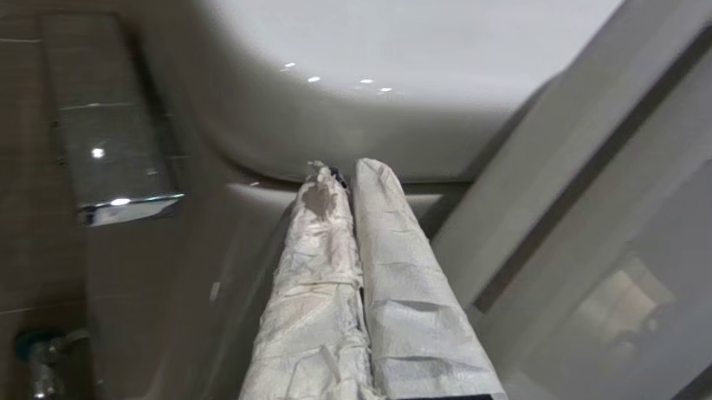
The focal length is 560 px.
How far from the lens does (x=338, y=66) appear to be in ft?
0.374

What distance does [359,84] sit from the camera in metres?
0.113

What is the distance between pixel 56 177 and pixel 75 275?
0.452ft

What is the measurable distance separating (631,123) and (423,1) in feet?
0.206

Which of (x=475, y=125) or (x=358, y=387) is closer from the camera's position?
(x=358, y=387)

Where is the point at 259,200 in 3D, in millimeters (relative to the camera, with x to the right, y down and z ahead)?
(-22, 0, 123)

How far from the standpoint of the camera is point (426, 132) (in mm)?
124

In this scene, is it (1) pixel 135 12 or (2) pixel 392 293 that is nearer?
(2) pixel 392 293

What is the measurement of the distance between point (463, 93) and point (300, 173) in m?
0.040

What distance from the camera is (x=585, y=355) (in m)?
0.141

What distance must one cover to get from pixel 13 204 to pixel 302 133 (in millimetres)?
416

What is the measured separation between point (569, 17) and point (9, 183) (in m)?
0.413

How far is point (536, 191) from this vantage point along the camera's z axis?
0.117 meters

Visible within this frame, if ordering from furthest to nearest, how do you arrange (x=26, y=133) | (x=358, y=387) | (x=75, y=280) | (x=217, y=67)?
1. (x=75, y=280)
2. (x=26, y=133)
3. (x=217, y=67)
4. (x=358, y=387)

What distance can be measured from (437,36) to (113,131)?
84 mm

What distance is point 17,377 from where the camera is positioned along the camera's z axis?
61.8cm

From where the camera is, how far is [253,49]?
0.112m

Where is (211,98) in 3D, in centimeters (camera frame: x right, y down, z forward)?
(-3.1, -2.2, 12.0)

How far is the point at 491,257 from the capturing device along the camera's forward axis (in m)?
0.126

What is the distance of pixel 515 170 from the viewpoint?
4.73 inches

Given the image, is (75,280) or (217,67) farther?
(75,280)

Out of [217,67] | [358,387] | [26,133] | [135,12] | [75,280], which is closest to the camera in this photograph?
[358,387]

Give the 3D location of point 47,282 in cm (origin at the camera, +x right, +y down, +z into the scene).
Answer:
(-30.2, 8.1, 51.7)
